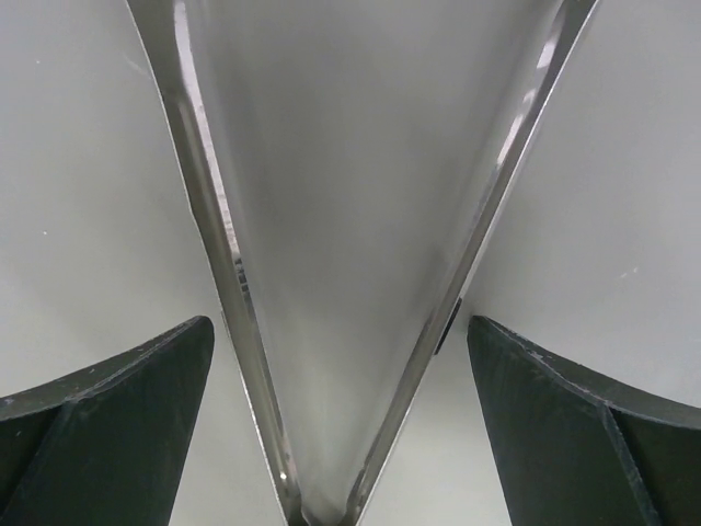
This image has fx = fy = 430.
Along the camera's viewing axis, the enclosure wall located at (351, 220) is 14.3 cm out.
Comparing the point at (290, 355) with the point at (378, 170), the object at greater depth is the point at (290, 355).
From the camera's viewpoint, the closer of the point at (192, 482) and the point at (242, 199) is the point at (242, 199).
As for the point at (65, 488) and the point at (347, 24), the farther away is the point at (347, 24).
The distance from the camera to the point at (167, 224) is 15.2 cm.
